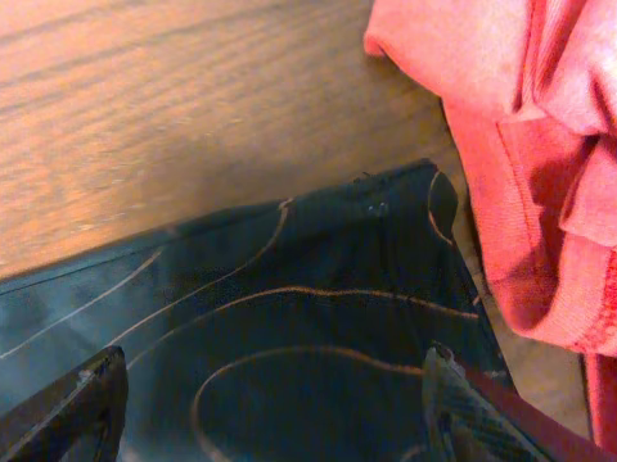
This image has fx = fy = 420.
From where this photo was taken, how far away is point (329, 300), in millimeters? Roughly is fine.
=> approximately 117 mm
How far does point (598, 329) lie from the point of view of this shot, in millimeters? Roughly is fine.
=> approximately 101 mm
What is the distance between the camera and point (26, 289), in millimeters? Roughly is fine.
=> approximately 121 mm
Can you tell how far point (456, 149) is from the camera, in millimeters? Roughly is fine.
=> approximately 124 mm
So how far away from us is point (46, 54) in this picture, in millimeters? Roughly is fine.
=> approximately 139 mm
